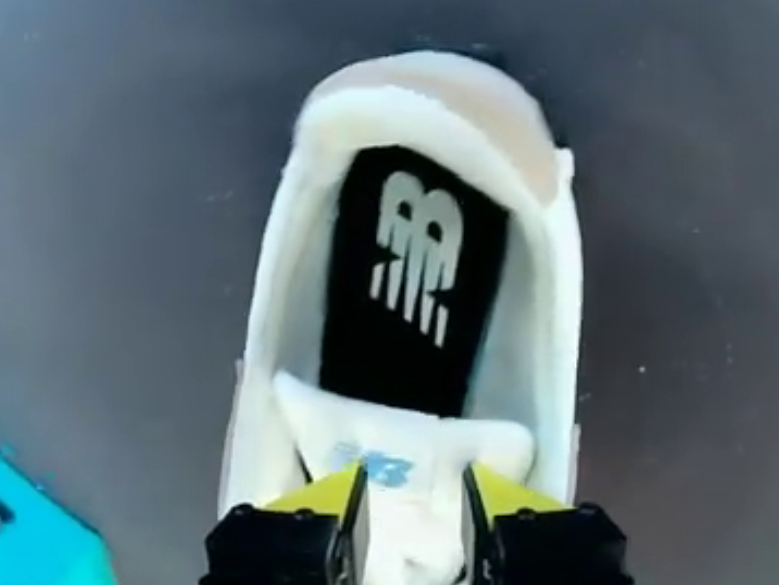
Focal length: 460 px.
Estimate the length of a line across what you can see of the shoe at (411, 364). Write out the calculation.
Actual size ≈ 9.2 cm
Edges: (247, 336), (573, 392)
Apparent size = √((573 - 247)² + (392 - 336)²) = 331 px
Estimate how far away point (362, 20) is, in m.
0.18
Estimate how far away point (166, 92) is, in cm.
20.3
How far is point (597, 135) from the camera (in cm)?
17.7
